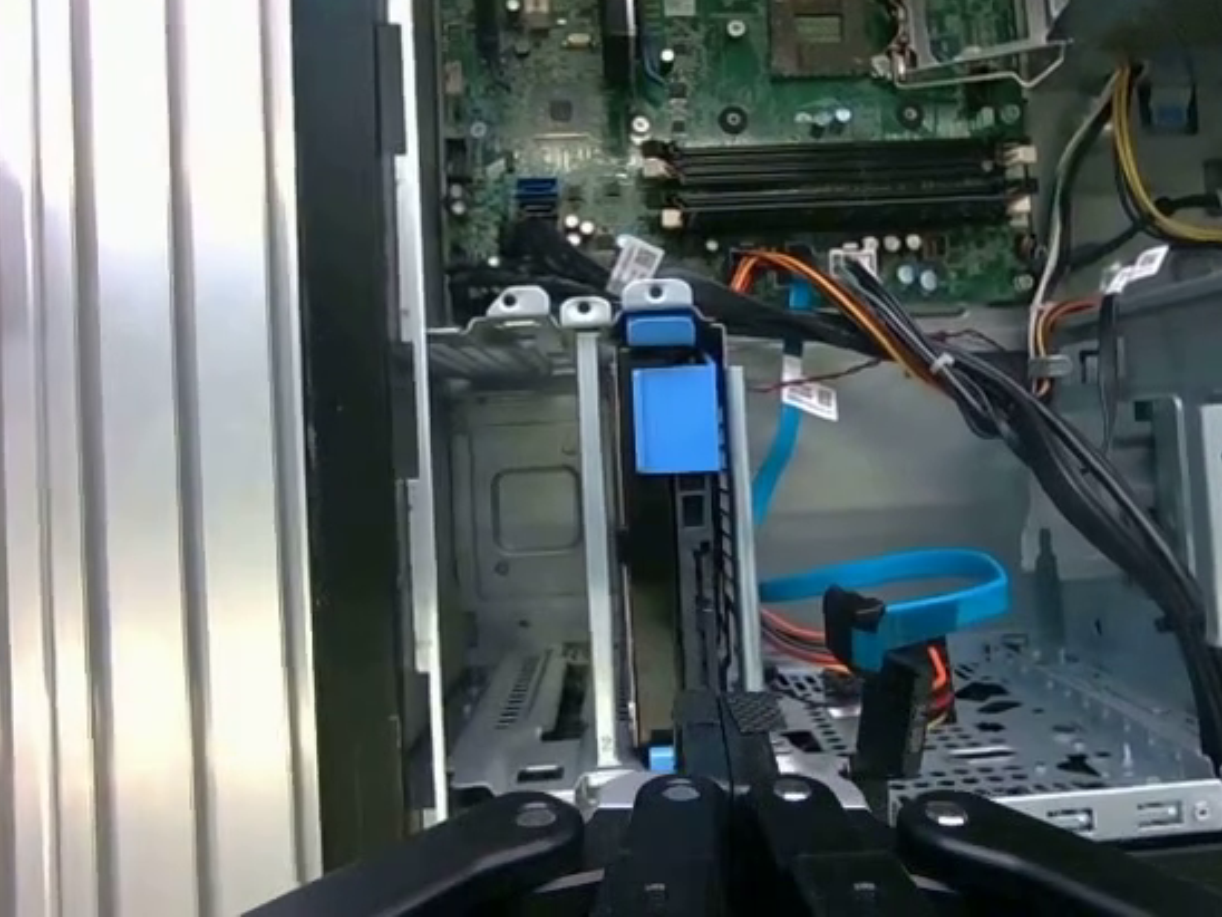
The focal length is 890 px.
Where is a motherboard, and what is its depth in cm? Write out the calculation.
Pixel: (716, 52)
Edge pixels: (442, 74), (1042, 74)
Apparent size = 1042 - 442 = 600 px
Real size ≈ 24.5 cm
Depth = focal length * real size / apparent size = 890 * 24.5 / 600 = 36.3 cm
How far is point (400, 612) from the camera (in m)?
0.200
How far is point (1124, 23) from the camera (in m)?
0.324
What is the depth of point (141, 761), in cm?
35.8
